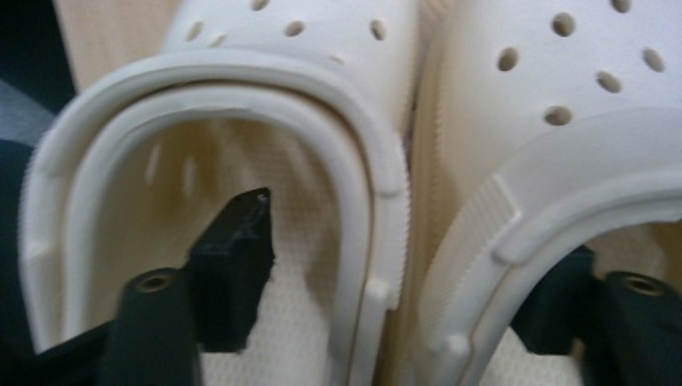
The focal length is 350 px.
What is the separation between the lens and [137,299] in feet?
0.199

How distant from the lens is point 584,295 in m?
0.070

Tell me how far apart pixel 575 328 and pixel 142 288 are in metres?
0.086

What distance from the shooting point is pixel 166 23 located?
0.667 ft

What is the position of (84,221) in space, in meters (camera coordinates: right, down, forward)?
(-0.066, 0.007, 0.090)

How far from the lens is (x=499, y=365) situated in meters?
0.139

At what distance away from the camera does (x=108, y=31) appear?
8.12 inches

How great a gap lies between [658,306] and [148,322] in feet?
0.280

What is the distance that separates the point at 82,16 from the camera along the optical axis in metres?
0.211

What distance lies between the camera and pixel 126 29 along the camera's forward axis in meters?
0.205

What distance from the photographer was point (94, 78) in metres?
0.198

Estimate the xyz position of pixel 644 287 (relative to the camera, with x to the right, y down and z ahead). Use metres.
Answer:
(0.057, 0.018, 0.065)

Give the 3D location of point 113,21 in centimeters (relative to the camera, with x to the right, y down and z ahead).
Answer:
(-13.6, -10.2, 20.8)

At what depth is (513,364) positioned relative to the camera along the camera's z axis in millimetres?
135
